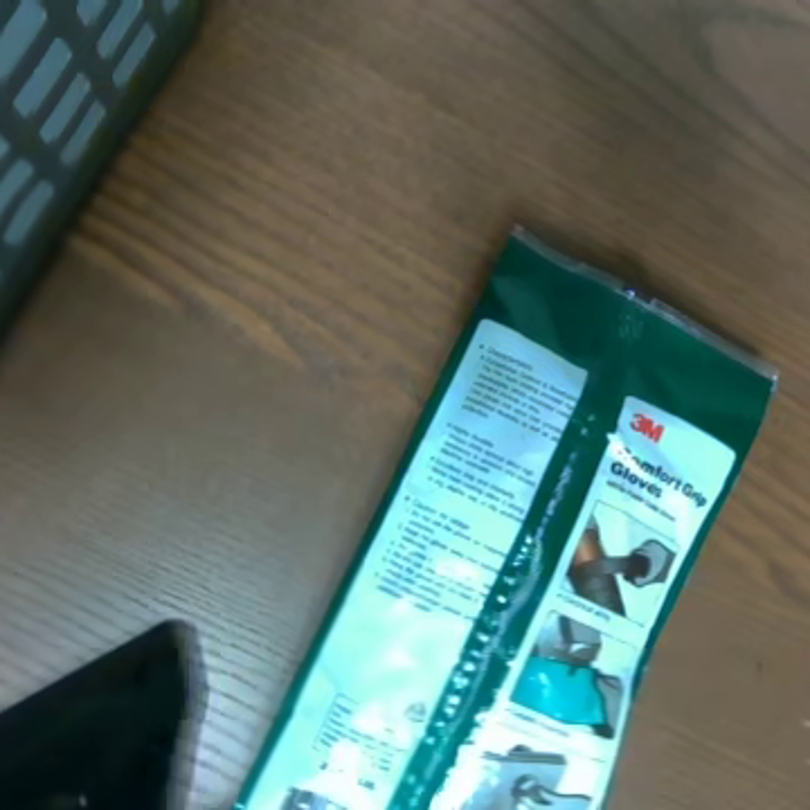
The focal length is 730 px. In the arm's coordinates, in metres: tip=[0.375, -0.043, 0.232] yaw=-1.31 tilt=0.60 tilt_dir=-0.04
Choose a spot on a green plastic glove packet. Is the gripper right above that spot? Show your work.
Green plastic glove packet: at (466, 685)
Where the gripper would land: (408, 545)
Gap right in the image ≈ 0.023 m
Gap up in the image ≈ -0.053 m
Image right, in the arm's axes = (cos(yaw), sin(yaw)) = (cos(-1.31), sin(-1.31)) = (0.258, -0.966)
Image up, in the arm's axes = (-sin(yaw), cos(yaw)) = (0.966, 0.258)
Move = gap right · image right + gap up · image up = 0.023 · (0.258, -0.966) + (-0.053) · (0.966, 0.258) = (-0.045, -0.036) m
New position = tip + move = (0.375, -0.043) + (-0.045, -0.036) = (0.330, -0.079) m
Length of the move = √((-0.045)² + (-0.036)²) = 0.058 m
Lined up (within 0.02 m)? 0.058 ≥ 0.02, so no
